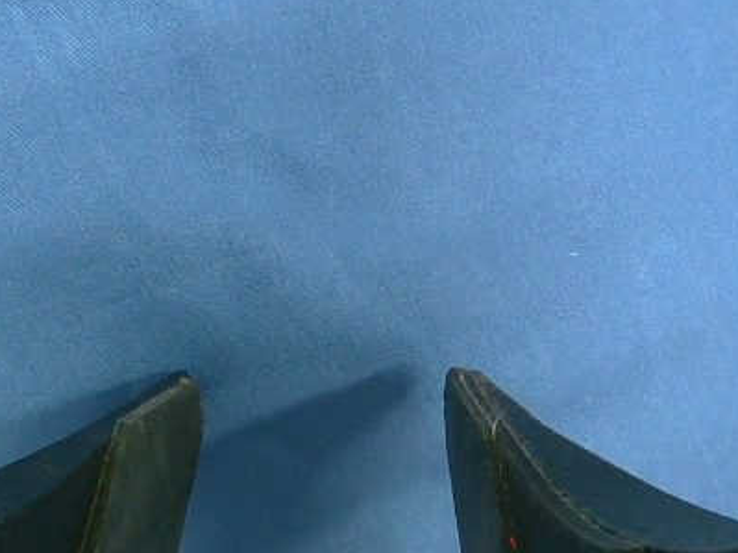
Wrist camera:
I need to know if the spot at (17, 465) is closer than 4cm to the camera. Answer yes or no. No.
Give me the depth of the spot at (289, 385). Approximately 15.1cm.
Depth to the spot at (37, 209), please. Approximately 13.3cm.
Measure how far the spot at (37, 209) and the spot at (17, 465) are from each other. Approximately 5.7cm.
Depth estimate for the spot at (285, 21), please. Approximately 14.2cm.
Tell me which of the spot at (208, 32) and the spot at (518, 174) sits nearer to the lens. The spot at (208, 32).
Give me the direct distance from the spot at (208, 32) to the spot at (289, 385). Approximately 7.2cm.
i need the depth for the spot at (555, 87) Approximately 16.0cm.
